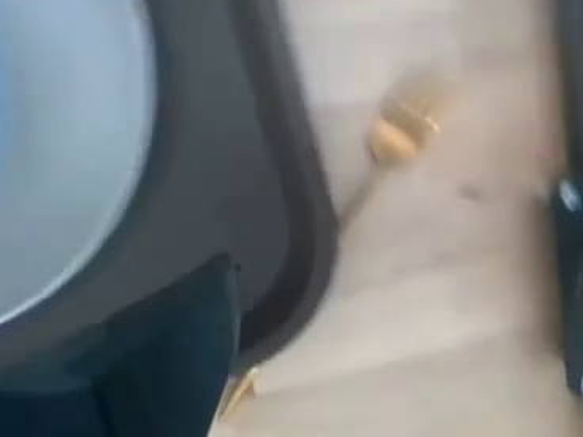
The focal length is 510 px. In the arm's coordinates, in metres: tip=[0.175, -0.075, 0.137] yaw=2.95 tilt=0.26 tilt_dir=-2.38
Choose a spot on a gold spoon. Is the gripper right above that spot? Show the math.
Gold spoon: pixel (406, 124)
Spot straight below the gripper: (332, 198)
Offset right in the picture ≈ 0.038 m
Offset up in the picture ≈ 0.035 m
Picture right, in the arm's axes = (cos(yaw), sin(yaw)) = (cos(2.95), sin(2.95)) = (-0.982, 0.190)
Picture up, in the arm's axes = (-sin(yaw), cos(yaw)) = (-0.190, -0.982)
Move = offset right · picture right + offset up · picture up = 0.038 · (-0.982, 0.190) + 0.035 · (-0.190, -0.982) = (-0.044, -0.027) m
Target = tip + move = (0.175, -0.075) + (-0.044, -0.027) = (0.131, -0.102) m
Distance to move = √((-0.044)² + (-0.027)²) = 0.052 m
Lined up (within 0.02 m)? 0.052 ≥ 0.02, so no
